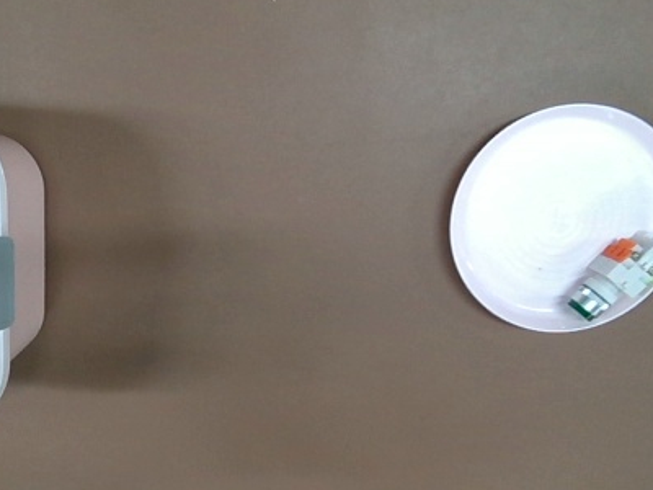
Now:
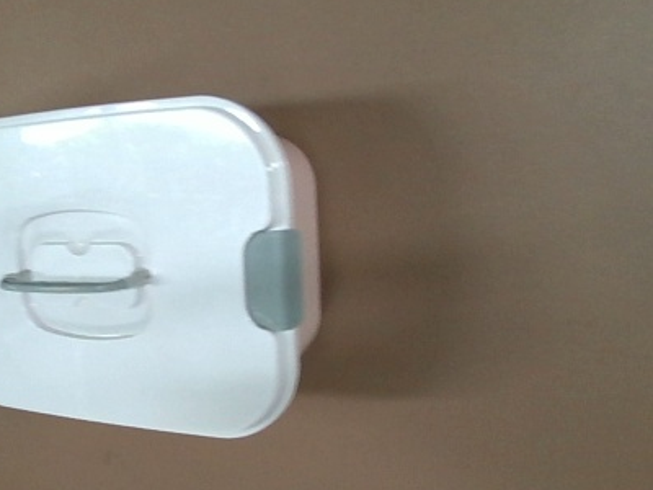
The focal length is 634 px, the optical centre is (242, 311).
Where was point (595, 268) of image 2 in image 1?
[277, 285]
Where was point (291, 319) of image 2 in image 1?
[1, 320]
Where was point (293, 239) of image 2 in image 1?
[5, 246]
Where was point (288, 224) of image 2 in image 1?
[1, 231]
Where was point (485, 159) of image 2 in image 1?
[196, 184]
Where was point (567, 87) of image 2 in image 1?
[262, 132]
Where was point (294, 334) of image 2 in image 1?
[5, 333]
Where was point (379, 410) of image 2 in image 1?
[98, 402]
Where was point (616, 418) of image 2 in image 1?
[289, 409]
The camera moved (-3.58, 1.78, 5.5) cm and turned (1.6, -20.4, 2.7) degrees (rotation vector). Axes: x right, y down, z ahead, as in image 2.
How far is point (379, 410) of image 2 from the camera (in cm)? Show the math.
In image 1: (98, 402)
Lens distortion: small
Corrected for the turn = (98, 402) rotated by (-1.6, 20.4, -2.7) degrees = (331, 420)
Parallax in x = 331 - 379 = -48 px
Pixels from centre = 331 - 242 = 89 px
Depth = (focal length · move right - pixels from centre · move ahead) / parallax = (634 · (-3.58) - 89 · 5.5) / (-48) = (-2269.72 - 489.5) / (-48) = -2759.22 / (-48) = 57.5 cm
